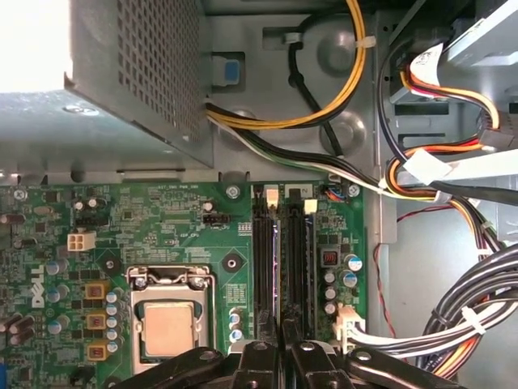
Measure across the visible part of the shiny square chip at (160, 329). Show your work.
True size ≈ 3.1 cm
Endpoints: (141, 330), (193, 328)
Size in the image = √((193 − 141)² + (330 − 328)²) = 52 px
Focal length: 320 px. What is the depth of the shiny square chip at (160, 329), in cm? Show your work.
Depth = focal length × true size / size in the image = 320 × 3.1 / 52 = 19.1 cm
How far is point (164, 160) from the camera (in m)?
0.15
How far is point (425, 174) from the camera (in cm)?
12.7
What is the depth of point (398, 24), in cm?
18.4
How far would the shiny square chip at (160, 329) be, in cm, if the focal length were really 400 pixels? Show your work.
Depth = focal length × true size / size in the image = 400 × 3.1 / 52 = 23.8 cm
